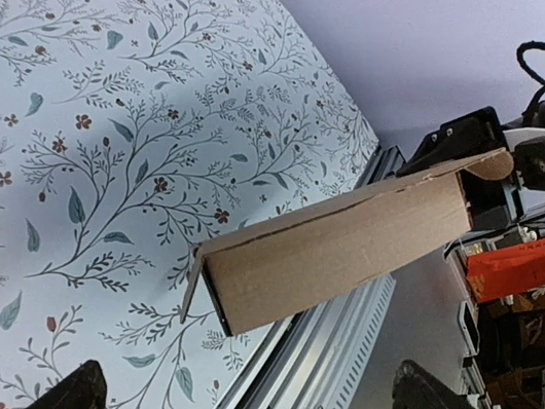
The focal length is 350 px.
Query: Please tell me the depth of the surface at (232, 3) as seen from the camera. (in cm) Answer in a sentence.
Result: The depth of the surface at (232, 3) is 53.1 centimetres.
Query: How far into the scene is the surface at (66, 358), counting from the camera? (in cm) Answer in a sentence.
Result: The range from the camera to the surface at (66, 358) is 21.2 centimetres.
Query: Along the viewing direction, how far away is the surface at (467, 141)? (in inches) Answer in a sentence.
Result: The depth of the surface at (467, 141) is 9.7 inches.
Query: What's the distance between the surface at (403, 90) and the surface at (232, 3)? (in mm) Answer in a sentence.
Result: A straight line from the surface at (403, 90) to the surface at (232, 3) would be 401 millimetres long.
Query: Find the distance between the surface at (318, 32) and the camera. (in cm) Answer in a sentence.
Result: The surface at (318, 32) lies at roughly 71.6 centimetres from the camera.
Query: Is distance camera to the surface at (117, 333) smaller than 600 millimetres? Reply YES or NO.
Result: YES
